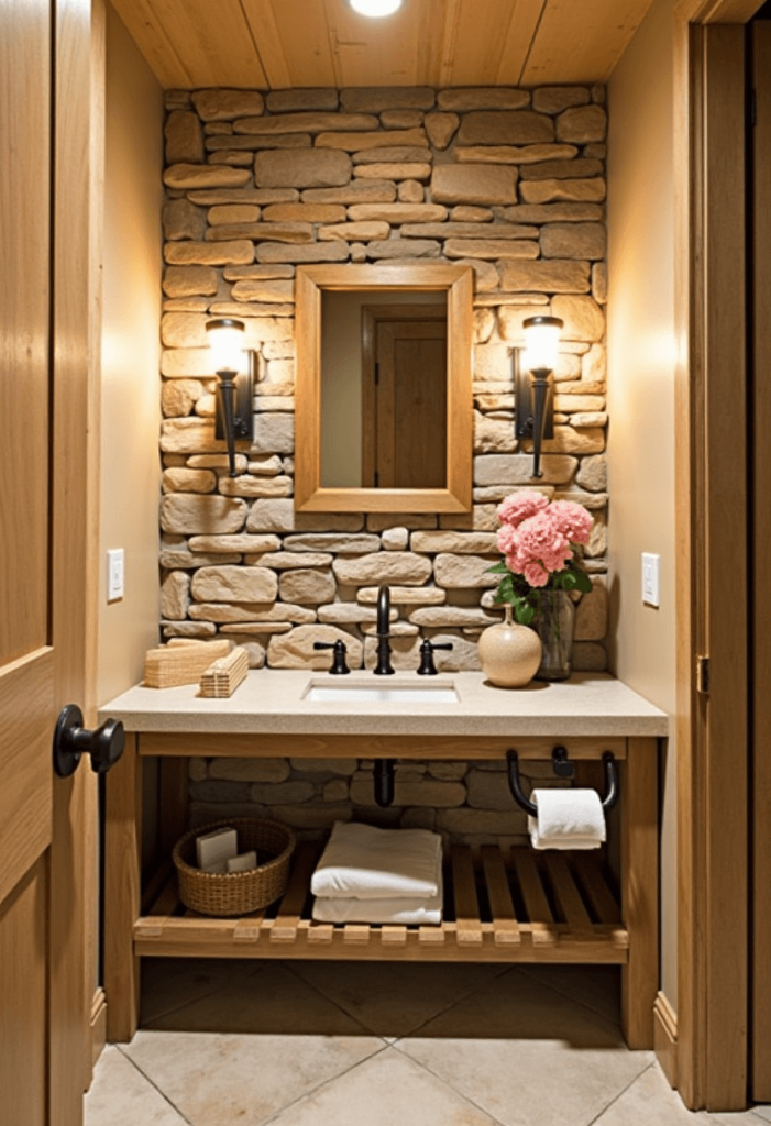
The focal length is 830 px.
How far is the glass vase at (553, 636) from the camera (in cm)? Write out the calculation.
Edge pixels: (555, 590), (549, 682)
Actual span ≈ 26.1 cm
Apparent span = √((555 − 549)² + (682 − 590)²) = 92 px
Depth = focal length × actual span / apparent span = 830 × 26.1 / 92 = 235.5 cm
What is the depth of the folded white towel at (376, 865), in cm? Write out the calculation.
Edge pixels: (311, 876), (441, 880)
Actual span ≈ 32.8 cm
Apparent span = √((441 − 311)² + (880 − 876)²) = 130 px
Depth = focal length × actual span / apparent span = 830 × 32.8 / 130 = 209.4 cm
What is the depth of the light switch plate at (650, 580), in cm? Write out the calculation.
Edge pixels: (650, 552), (650, 607)
Actual span ≈ 13.3 cm
Apparent span = 607 − 552 = 55 px
Depth = focal length × actual span / apparent span = 830 × 13.3 / 55 = 200.7 cm
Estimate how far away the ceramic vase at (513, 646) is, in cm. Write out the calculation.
Edge pixels: (509, 604), (509, 688)
Actual span ≈ 22.7 cm
Apparent span = 688 − 604 = 84 px
Depth = focal length × actual span / apparent span = 830 × 22.7 / 84 = 224.3 cm
